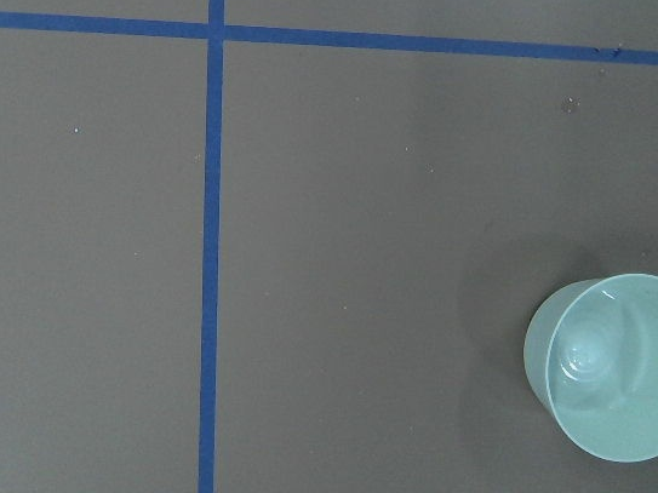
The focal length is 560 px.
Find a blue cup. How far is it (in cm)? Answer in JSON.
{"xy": [591, 336], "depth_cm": 39.9}
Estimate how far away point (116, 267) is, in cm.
36.5
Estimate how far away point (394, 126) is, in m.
0.385
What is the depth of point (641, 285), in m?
0.372
